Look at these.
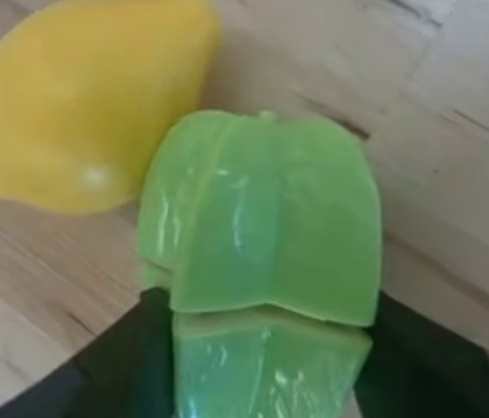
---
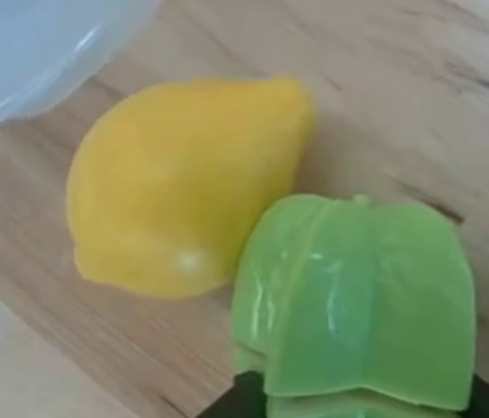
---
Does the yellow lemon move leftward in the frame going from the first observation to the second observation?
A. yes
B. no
B.
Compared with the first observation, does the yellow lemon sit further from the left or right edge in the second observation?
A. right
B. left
B.
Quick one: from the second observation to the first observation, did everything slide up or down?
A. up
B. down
A.
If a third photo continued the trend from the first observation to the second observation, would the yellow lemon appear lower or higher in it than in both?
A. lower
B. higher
A.
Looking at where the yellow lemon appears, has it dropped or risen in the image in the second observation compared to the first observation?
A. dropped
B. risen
A.
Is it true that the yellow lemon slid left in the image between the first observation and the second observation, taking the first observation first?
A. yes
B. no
B.
